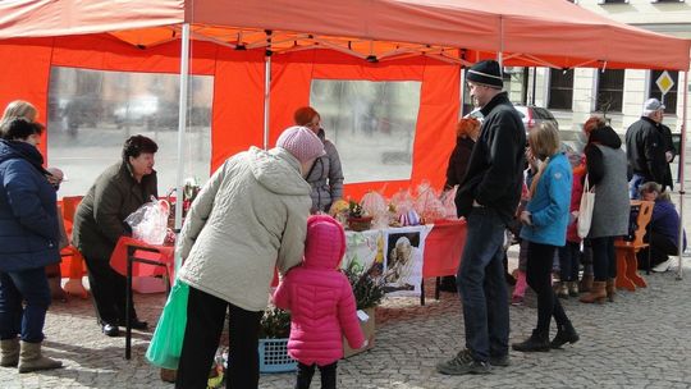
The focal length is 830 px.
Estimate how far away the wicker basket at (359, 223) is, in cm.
584.0
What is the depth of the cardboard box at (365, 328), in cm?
556.8
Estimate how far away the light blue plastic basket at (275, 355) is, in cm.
507.4
